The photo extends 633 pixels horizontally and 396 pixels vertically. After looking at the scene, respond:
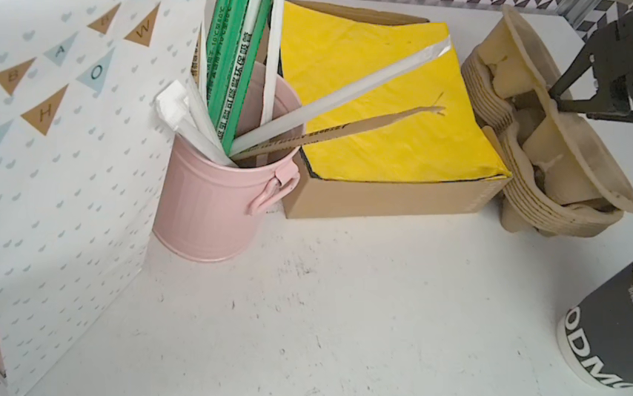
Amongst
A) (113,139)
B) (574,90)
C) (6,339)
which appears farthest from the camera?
(574,90)

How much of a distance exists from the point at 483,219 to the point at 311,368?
24.6 cm

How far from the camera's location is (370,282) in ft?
1.415

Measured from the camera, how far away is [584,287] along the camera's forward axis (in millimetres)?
525

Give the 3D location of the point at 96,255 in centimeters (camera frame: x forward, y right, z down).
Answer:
(24.9, -11.4, 2.8)

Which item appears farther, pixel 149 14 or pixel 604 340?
pixel 604 340

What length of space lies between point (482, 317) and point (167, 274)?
0.878ft

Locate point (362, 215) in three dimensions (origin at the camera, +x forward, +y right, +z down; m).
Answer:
(0.465, 0.039, 0.013)

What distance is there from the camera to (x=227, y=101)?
34.1 cm

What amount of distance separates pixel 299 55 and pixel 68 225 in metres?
0.332

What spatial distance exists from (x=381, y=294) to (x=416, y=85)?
0.214m

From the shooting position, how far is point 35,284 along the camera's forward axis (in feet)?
0.681

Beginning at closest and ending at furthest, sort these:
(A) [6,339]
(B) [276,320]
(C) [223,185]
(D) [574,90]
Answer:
(A) [6,339] < (C) [223,185] < (B) [276,320] < (D) [574,90]

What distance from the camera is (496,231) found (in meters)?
0.522

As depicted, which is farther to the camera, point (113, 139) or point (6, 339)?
point (6, 339)

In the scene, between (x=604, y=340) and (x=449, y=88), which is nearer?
(x=604, y=340)

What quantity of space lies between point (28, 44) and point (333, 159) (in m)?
0.318

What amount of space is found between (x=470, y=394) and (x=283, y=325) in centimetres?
15.1

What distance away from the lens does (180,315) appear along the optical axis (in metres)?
0.353

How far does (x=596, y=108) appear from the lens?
437 millimetres

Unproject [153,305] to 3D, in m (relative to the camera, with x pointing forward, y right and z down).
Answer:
(0.349, -0.117, 0.071)

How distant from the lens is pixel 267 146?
13.22 inches

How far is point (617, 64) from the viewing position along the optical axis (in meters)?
0.410
